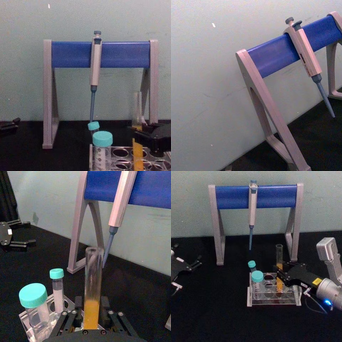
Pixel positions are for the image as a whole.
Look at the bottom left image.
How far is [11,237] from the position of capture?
33.5 cm

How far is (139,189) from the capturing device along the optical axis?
0.254 metres

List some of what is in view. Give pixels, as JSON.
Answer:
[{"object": "test tube", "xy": [93, 285]}]

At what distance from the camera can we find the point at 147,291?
0.346m

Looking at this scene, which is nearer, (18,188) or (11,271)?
(11,271)

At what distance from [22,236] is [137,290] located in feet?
1.890

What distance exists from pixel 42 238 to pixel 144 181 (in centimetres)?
51.0

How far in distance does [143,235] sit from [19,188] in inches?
29.21

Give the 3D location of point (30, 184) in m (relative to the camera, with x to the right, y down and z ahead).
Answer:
(-0.279, -0.366, 0.703)

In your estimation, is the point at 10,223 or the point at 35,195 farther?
the point at 35,195

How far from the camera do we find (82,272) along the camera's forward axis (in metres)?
0.420

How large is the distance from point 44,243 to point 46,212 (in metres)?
0.202

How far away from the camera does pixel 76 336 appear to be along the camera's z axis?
95 millimetres

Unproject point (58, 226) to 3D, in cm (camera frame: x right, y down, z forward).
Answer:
(-13.2, -14.7, 68.2)

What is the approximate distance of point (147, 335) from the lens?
0.252m

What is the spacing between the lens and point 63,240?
63.6 centimetres

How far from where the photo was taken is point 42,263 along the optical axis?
0.465 meters

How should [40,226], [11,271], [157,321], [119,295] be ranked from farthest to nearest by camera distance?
[40,226], [11,271], [119,295], [157,321]
